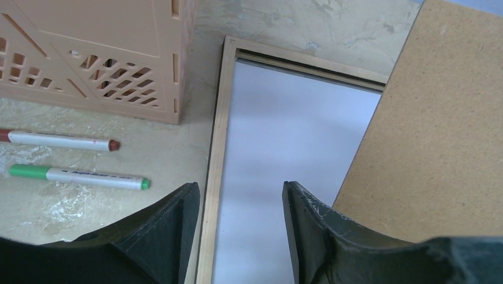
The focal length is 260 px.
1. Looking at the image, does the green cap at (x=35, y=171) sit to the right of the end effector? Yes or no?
No.
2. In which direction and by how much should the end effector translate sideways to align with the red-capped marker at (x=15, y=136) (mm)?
To line the gripper up with the red-capped marker at (x=15, y=136), it needs to move 222 millimetres left.
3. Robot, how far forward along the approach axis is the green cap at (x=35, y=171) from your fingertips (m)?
To be level with the green cap at (x=35, y=171), the gripper must still advance 0.062 metres.
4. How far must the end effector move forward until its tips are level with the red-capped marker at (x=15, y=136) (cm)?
The along-axis distance from the fingertips to the red-capped marker at (x=15, y=136) works out to 8.7 centimetres.
